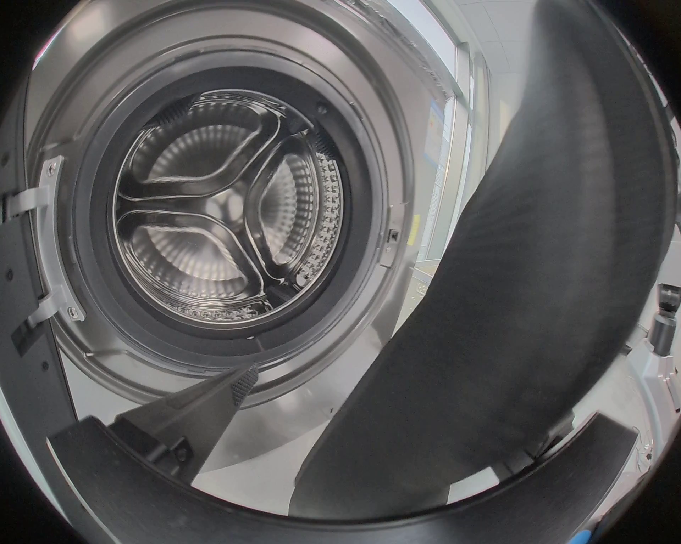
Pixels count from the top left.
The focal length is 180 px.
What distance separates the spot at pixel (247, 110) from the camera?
Approx. 11.5 inches
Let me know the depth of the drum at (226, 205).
Approx. 13.9 inches
